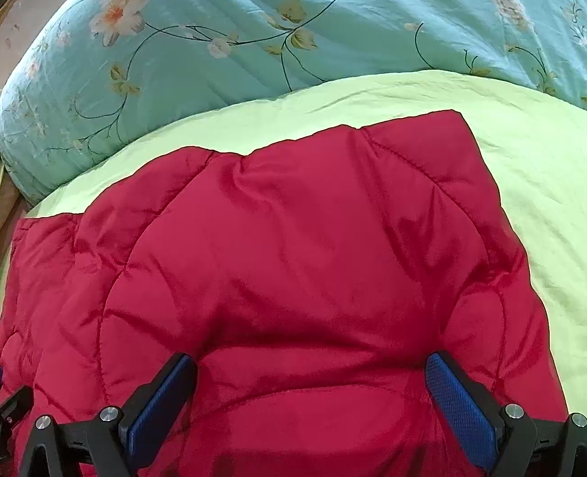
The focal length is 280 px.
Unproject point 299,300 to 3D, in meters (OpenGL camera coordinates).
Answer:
(0.002, -0.024, -0.104)

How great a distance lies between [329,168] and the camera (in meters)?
0.119

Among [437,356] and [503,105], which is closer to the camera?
[437,356]

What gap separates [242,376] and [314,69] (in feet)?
1.184

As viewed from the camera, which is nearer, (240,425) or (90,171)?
(240,425)

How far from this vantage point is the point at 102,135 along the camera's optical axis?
1.280 ft

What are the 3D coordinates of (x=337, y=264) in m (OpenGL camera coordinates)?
(0.017, -0.010, -0.106)

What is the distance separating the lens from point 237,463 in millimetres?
79

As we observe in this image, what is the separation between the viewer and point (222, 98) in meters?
0.363

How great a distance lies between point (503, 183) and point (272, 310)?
213mm

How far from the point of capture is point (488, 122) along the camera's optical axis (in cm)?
22.6

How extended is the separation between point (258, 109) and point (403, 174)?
0.289 metres

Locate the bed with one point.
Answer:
(303, 24)

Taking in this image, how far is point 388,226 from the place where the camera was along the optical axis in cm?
10.9

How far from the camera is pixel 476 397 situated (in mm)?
61

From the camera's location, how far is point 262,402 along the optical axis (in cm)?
9.4

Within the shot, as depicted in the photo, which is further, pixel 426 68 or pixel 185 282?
pixel 426 68

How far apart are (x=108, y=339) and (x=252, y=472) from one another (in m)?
0.094
